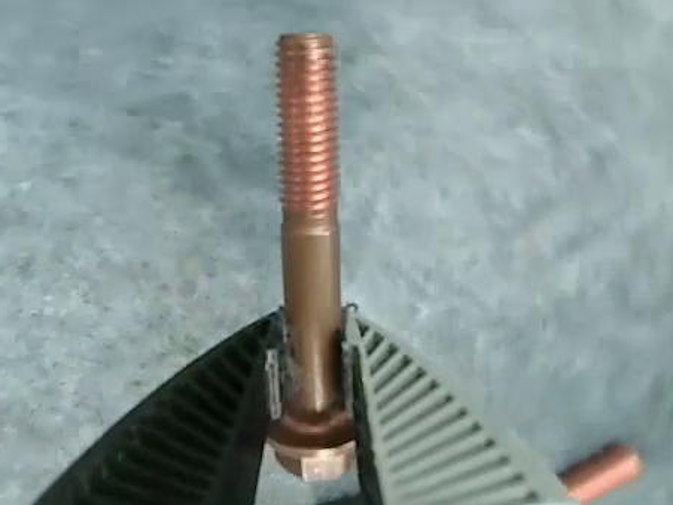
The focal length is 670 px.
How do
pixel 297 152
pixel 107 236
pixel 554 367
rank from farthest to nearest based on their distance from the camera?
pixel 554 367
pixel 107 236
pixel 297 152

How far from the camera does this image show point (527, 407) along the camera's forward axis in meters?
0.172

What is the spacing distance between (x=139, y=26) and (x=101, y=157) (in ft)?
0.090

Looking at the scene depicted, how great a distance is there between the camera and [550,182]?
15.4 centimetres

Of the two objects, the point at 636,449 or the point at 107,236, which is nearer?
the point at 107,236

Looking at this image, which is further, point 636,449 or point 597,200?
point 636,449

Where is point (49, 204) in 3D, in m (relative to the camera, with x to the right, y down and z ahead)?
(-0.060, -0.010, 0.139)

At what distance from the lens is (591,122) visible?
0.151 m

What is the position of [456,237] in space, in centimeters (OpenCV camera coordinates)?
(2.7, -0.3, 15.5)

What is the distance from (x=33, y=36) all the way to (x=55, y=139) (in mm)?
20

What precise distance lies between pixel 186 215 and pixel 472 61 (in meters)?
0.069

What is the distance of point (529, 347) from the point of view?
16.7 cm

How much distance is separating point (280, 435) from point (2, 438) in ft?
0.243

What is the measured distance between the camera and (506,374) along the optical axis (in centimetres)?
16.8

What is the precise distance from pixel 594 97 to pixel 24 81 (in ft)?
0.394

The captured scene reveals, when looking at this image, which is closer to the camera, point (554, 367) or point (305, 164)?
point (305, 164)

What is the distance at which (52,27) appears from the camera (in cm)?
12.9

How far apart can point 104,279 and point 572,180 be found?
0.107m

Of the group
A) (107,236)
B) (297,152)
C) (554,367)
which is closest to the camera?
(297,152)

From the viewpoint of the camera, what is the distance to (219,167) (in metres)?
0.142

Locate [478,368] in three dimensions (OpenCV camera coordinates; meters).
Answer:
(0.035, 0.028, 0.166)

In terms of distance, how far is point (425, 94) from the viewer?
5.65 inches

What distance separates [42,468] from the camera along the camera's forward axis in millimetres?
157
